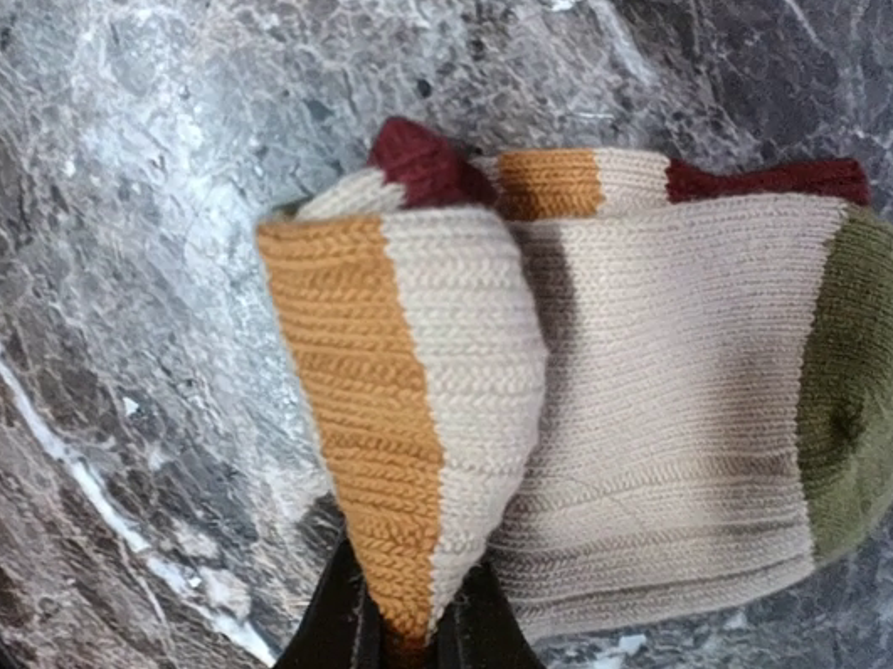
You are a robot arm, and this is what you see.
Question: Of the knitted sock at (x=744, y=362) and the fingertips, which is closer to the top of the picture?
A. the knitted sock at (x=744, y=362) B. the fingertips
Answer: A.

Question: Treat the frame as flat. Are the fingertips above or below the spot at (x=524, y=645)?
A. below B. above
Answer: B.

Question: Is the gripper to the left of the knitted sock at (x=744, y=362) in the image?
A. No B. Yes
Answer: B.

